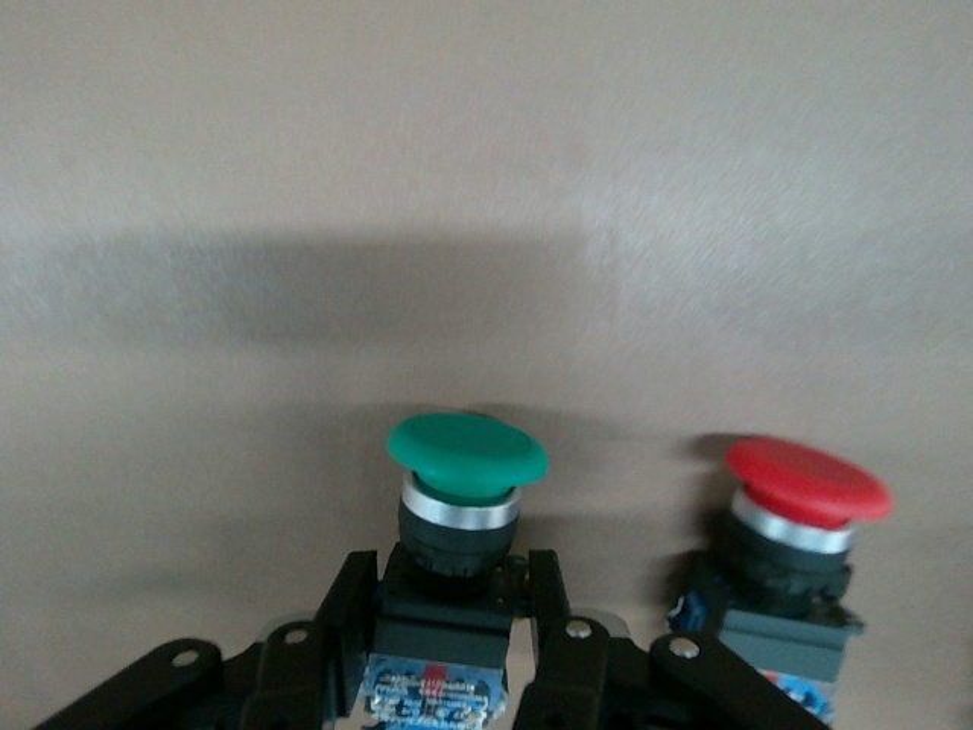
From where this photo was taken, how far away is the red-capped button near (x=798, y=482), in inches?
5.5 in
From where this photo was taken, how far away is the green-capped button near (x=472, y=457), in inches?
5.1 in
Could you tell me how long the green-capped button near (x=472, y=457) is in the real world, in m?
0.035 m
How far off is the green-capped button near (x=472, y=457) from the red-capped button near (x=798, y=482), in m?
0.079 m
